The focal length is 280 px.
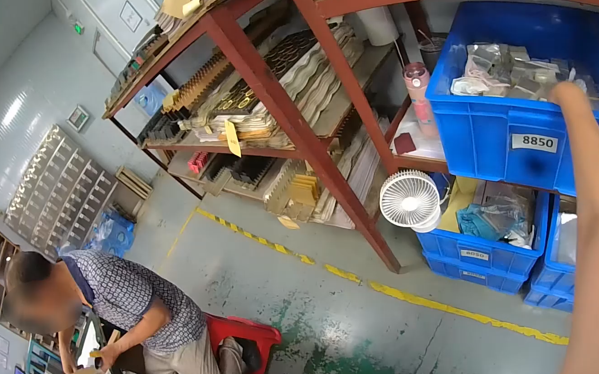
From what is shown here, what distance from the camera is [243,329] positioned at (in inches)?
46.18

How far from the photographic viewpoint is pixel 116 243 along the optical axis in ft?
9.602

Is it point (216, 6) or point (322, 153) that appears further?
point (322, 153)

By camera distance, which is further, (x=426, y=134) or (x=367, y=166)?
(x=367, y=166)

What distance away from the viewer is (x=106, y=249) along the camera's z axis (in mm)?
2819

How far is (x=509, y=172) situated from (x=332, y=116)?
0.428m

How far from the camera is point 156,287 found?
868mm

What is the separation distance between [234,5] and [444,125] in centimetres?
45.5

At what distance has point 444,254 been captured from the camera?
835 millimetres

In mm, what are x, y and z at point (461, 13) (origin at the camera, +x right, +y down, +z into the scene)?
(429, -497, 567)

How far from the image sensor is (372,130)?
25.88 inches

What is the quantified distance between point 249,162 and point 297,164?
513 mm

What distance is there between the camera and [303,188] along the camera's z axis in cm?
79.1

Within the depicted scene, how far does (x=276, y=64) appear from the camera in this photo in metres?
0.719

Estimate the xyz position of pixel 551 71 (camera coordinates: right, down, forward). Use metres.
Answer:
(0.580, -0.293, 0.408)

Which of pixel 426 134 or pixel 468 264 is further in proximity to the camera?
pixel 468 264

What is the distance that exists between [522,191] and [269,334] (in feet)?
4.177

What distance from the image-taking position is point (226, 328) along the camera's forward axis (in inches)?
43.90

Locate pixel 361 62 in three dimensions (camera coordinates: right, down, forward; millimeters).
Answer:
(177, -375, 761)

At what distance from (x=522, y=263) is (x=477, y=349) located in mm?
413

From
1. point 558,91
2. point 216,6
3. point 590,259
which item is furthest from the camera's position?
point 216,6

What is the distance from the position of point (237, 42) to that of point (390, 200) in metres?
0.491

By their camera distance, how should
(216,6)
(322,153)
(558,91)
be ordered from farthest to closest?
(322,153)
(216,6)
(558,91)
